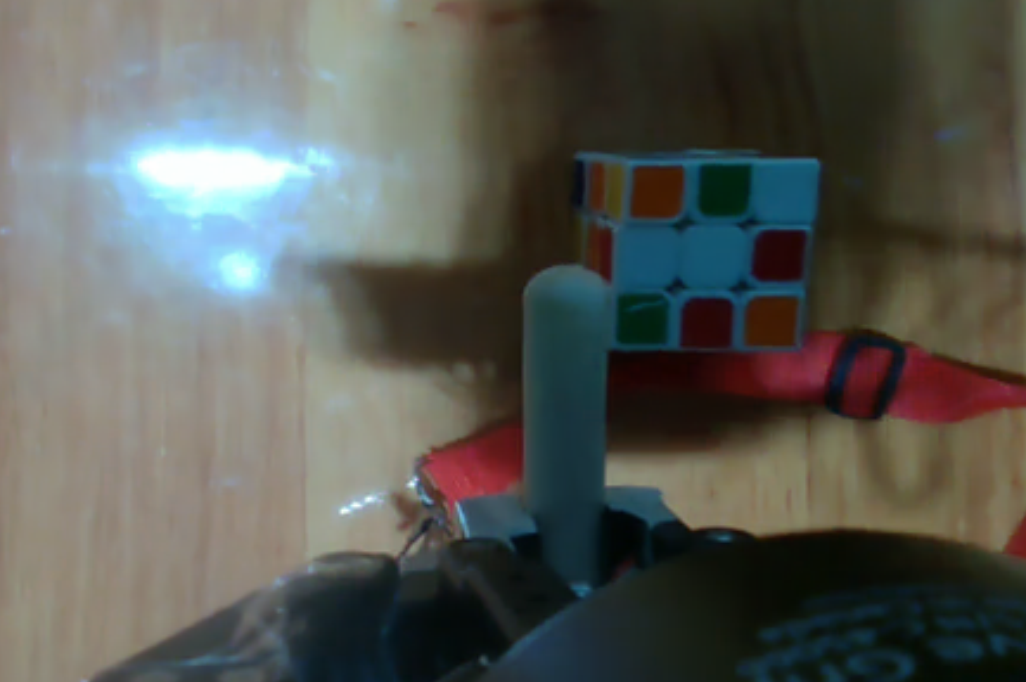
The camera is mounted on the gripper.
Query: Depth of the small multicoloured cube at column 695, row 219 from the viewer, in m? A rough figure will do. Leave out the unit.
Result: 0.30
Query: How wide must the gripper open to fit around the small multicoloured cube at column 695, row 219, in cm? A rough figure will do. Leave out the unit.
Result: 7
